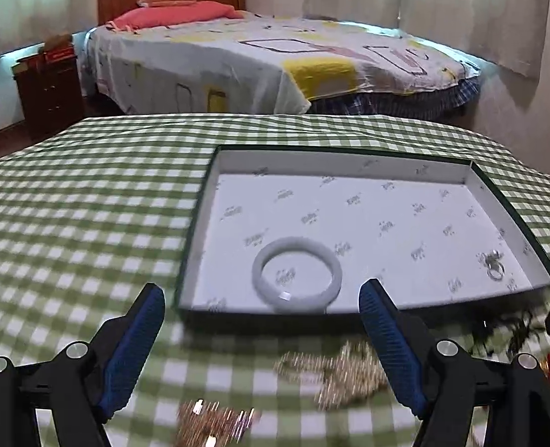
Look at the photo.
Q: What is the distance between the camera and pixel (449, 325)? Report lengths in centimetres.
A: It's about 20.7 cm away.
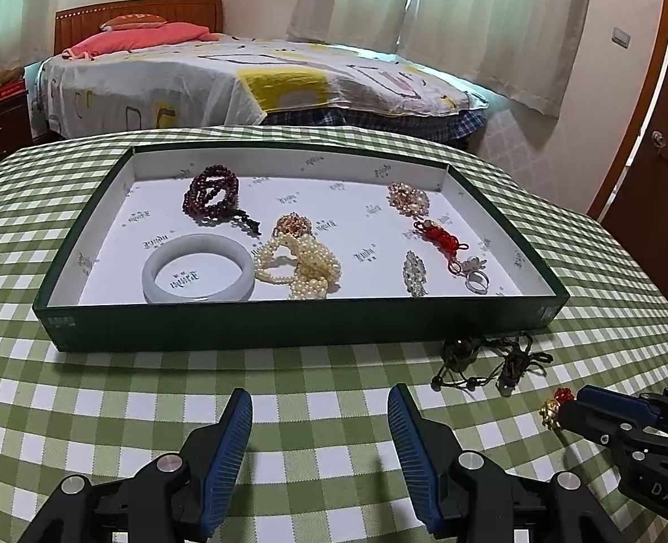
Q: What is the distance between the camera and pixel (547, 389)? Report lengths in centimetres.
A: It's about 18.7 cm away.
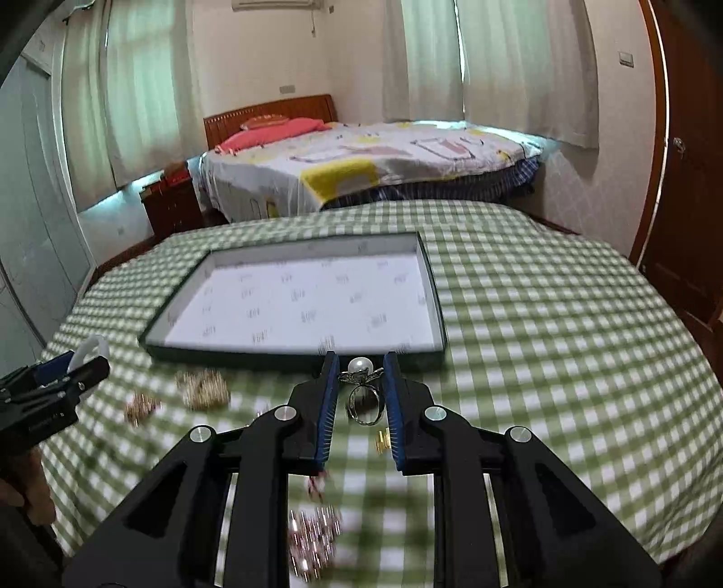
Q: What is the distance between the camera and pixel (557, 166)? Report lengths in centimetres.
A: It's about 121.9 cm away.
